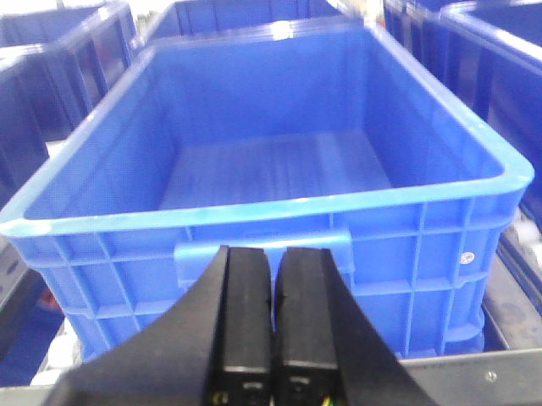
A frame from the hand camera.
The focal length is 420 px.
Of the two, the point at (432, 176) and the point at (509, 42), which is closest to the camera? the point at (432, 176)
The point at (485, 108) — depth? approximately 51.9 cm
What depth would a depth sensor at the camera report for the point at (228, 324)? approximately 8.8 cm
